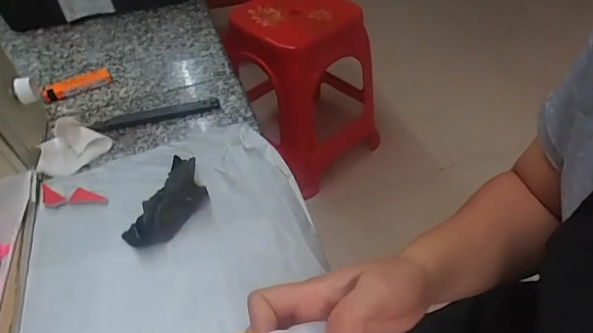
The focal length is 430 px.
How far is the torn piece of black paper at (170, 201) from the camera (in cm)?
37.2
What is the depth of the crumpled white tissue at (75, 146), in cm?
42.6
